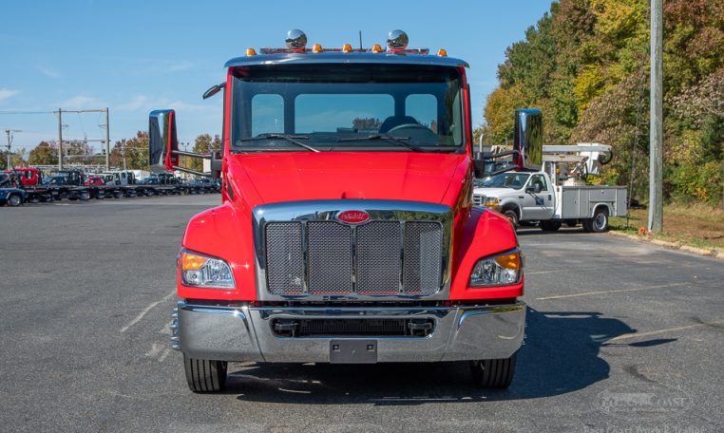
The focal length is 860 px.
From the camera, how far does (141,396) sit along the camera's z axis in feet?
20.1

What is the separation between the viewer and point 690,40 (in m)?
40.7

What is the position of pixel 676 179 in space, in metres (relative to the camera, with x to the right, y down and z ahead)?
(15.88, -1.84, 43.19)

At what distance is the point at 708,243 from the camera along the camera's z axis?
69.5ft

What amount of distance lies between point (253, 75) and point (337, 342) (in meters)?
2.60

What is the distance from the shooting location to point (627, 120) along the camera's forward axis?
151 ft

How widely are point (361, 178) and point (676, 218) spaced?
32.3m

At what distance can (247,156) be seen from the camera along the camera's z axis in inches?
261

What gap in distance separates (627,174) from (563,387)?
136ft

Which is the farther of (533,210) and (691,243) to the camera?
(533,210)

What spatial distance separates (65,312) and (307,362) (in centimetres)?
547

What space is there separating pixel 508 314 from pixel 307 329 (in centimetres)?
133

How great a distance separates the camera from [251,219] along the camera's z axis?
561cm

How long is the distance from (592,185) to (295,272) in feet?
75.7

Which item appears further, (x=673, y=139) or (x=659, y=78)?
(x=673, y=139)

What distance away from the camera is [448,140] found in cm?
690

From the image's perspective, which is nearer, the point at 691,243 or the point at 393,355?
the point at 393,355

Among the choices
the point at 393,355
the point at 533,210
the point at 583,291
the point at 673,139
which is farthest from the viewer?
the point at 673,139

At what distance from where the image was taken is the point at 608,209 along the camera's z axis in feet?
87.2

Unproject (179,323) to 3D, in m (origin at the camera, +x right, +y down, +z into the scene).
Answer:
(-1.19, 0.70, 5.60)

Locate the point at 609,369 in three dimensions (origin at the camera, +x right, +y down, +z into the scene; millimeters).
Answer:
(2038, 1263, 7055)

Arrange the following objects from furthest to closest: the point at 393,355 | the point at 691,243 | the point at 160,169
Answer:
1. the point at 691,243
2. the point at 160,169
3. the point at 393,355

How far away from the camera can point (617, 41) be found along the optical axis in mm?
51469
